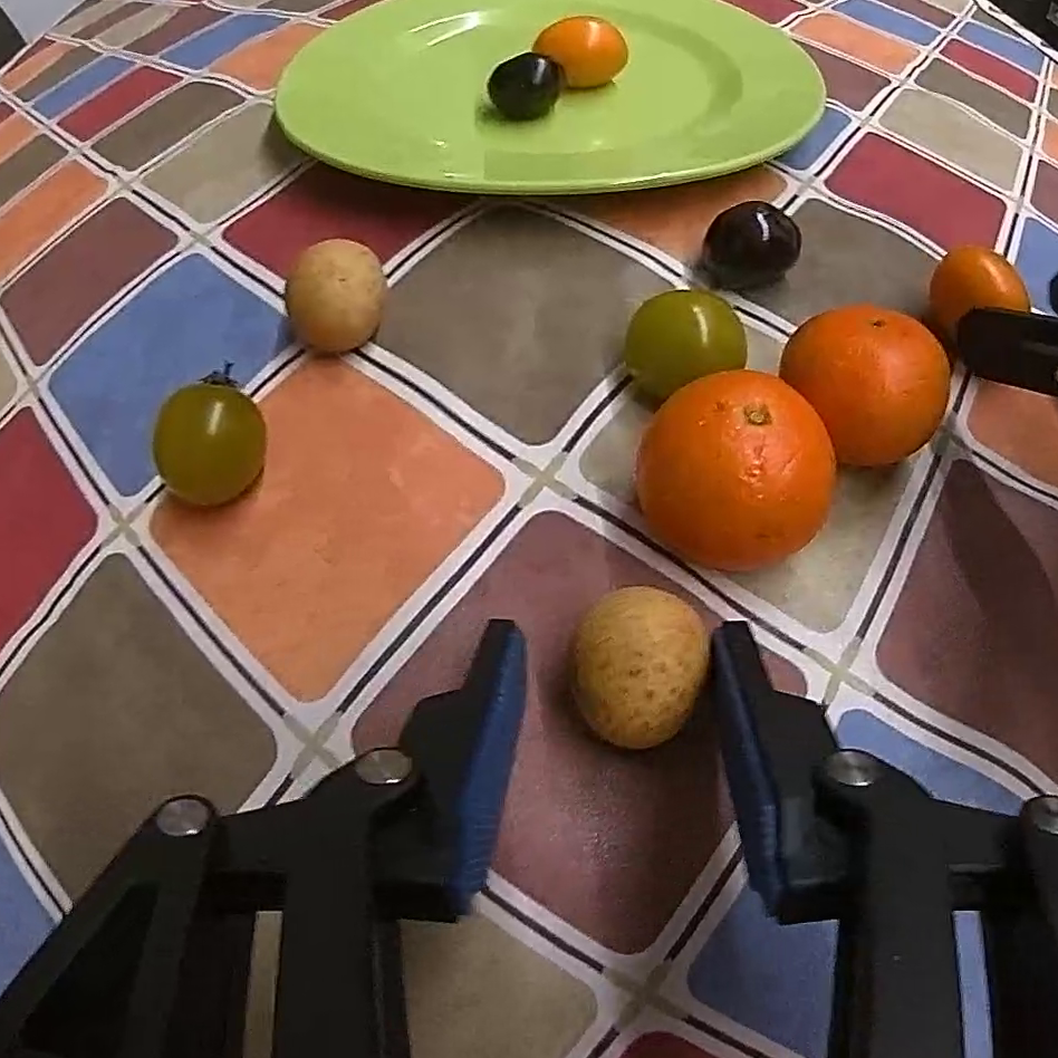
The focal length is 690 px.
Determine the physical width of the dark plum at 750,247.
2.7 centimetres
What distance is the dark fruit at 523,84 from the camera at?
21.4 centimetres
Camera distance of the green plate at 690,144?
21.0 centimetres
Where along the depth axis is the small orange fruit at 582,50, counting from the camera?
22.7 centimetres
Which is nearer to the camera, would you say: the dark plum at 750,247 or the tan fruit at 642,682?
the tan fruit
